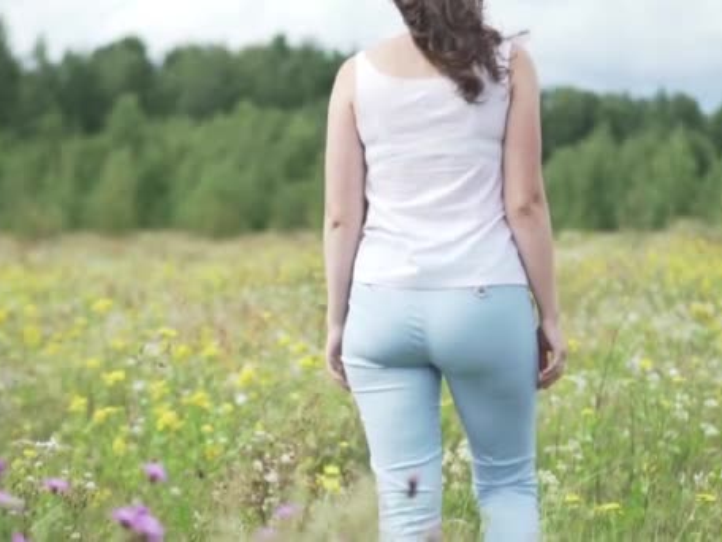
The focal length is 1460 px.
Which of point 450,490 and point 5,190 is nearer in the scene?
point 450,490

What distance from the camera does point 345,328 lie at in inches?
128

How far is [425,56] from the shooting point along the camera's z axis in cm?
318

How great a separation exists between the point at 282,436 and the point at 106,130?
4536 cm

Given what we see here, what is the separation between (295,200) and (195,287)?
3024 centimetres

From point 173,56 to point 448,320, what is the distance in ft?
204

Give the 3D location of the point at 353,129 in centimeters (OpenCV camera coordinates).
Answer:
(-2, -32, 329)

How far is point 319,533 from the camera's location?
235 centimetres

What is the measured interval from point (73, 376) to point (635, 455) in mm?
3719

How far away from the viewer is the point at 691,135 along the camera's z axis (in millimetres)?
38753

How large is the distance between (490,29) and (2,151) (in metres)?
40.1

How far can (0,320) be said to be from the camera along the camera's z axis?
9289mm

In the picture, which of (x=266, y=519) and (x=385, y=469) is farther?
(x=266, y=519)

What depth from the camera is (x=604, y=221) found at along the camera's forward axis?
38.6 metres

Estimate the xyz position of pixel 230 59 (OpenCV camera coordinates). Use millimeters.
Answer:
(-5675, -9183, 63207)

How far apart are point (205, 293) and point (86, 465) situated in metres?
6.16

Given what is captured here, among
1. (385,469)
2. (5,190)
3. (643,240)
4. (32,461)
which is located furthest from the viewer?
(5,190)

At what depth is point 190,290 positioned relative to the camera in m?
12.4

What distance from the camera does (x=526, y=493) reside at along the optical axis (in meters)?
3.39

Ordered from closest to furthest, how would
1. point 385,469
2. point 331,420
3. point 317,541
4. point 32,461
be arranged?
point 317,541, point 385,469, point 32,461, point 331,420

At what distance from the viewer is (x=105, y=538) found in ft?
14.3

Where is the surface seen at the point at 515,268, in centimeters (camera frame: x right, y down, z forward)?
(33, -1, 317)

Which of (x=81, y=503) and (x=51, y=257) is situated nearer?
(x=81, y=503)
